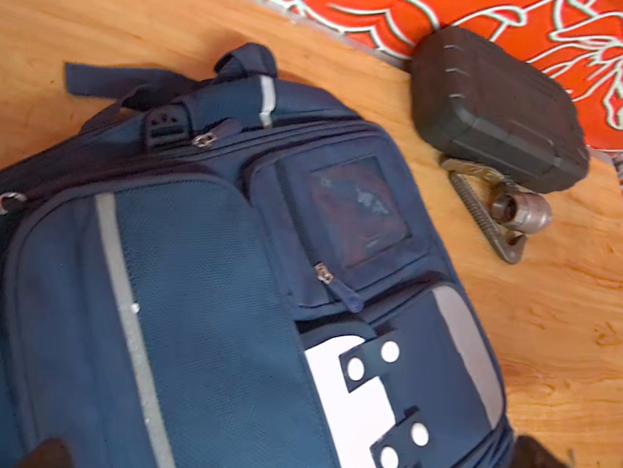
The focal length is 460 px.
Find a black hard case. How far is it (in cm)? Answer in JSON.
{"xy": [494, 113], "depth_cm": 50.8}
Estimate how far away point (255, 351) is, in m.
0.278
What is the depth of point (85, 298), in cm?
22.6
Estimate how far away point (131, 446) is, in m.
0.217
